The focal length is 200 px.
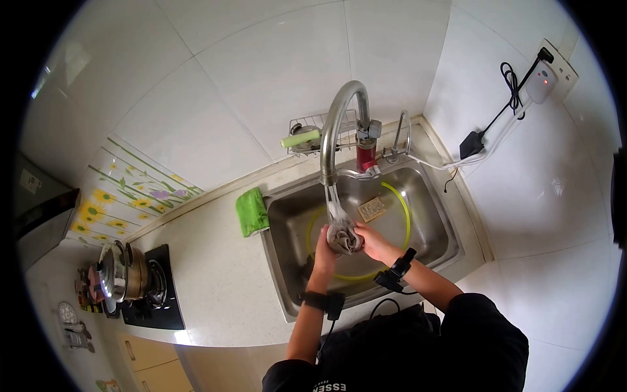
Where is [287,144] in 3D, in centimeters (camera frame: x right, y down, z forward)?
(-7.7, -12.9, 46.2)

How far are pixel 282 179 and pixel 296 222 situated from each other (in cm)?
20.9

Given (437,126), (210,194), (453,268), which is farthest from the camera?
(210,194)

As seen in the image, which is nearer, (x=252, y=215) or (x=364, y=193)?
(x=252, y=215)

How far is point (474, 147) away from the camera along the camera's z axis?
14.51 inches

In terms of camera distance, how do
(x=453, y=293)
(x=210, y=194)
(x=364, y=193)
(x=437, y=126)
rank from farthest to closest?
(x=364, y=193), (x=210, y=194), (x=437, y=126), (x=453, y=293)

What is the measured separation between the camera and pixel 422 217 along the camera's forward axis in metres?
0.70

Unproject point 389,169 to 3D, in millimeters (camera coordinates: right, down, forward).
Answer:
(231, -99, 646)

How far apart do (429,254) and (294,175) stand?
0.59m

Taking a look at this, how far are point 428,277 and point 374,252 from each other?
140 millimetres

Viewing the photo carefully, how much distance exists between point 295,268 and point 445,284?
57.8cm

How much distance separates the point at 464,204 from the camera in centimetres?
55.0

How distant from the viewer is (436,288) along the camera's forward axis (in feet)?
1.12

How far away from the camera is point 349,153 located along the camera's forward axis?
2.251 feet

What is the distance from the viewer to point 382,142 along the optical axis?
67.8 centimetres

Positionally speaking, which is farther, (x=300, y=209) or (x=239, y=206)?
(x=300, y=209)

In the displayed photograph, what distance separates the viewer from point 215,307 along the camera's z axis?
0.58 metres

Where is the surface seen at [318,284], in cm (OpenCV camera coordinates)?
(-0.5, 19.6, 43.3)

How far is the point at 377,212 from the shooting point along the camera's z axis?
30.53 inches

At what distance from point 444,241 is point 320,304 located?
1.552 ft

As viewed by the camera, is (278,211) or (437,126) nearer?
(437,126)

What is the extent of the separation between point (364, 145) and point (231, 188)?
0.50m

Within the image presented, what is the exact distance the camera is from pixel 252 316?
56.0cm
